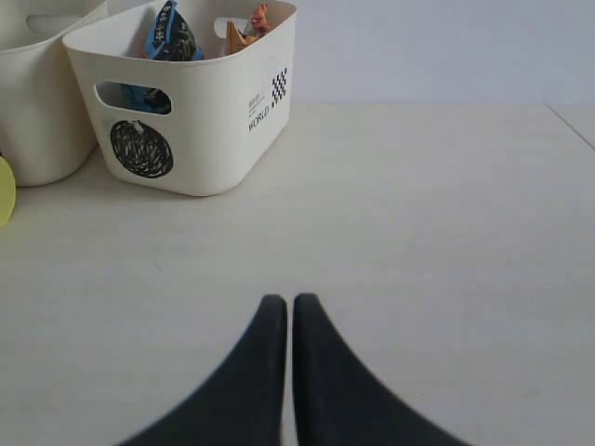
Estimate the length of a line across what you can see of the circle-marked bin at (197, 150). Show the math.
Real size ~ 23.0 cm
Opposite edges: (84, 98), (289, 98)
Size in pixels = 289 - 84 = 205 px
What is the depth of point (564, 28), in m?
0.594
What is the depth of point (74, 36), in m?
0.434
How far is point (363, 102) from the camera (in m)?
0.666
